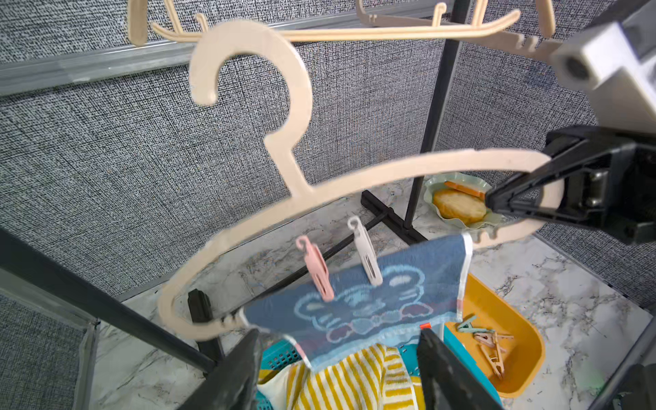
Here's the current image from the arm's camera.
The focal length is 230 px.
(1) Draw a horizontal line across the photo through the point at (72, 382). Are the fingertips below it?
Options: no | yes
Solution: no
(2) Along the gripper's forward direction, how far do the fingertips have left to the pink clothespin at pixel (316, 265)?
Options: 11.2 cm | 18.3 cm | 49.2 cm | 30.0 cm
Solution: 11.2 cm
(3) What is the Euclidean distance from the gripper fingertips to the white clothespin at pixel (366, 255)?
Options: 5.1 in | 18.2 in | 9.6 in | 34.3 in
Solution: 5.1 in
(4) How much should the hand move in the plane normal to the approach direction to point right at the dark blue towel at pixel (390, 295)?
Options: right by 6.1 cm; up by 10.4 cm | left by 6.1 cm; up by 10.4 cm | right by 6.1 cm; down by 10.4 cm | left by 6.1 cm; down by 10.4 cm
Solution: right by 6.1 cm; down by 10.4 cm
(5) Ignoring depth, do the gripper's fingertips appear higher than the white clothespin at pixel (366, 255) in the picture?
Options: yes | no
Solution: no
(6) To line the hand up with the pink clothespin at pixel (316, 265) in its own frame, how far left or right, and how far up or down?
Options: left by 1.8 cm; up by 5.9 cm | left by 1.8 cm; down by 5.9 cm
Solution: left by 1.8 cm; down by 5.9 cm
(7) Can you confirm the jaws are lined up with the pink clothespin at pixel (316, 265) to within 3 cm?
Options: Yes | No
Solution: No
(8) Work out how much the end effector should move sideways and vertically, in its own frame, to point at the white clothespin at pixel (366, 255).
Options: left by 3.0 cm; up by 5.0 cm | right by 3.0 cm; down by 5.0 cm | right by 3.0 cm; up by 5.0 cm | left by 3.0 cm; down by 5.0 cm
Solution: right by 3.0 cm; down by 5.0 cm
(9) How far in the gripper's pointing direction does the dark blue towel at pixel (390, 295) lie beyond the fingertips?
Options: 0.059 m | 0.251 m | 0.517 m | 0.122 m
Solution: 0.122 m
